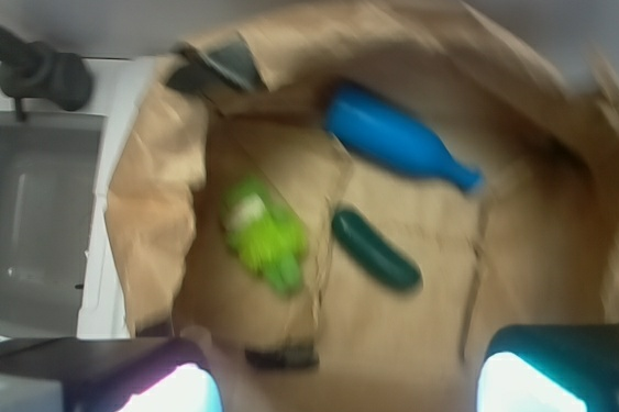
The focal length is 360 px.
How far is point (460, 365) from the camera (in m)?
0.252
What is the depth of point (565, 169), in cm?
24.8
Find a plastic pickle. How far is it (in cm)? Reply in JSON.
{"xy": [377, 251], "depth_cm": 23.8}
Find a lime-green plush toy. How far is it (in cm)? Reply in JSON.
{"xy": [264, 234], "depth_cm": 22.2}
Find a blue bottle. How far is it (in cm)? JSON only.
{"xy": [398, 140], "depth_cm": 23.5}
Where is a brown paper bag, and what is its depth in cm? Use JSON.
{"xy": [573, 251], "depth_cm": 24.3}
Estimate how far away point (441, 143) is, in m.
0.242
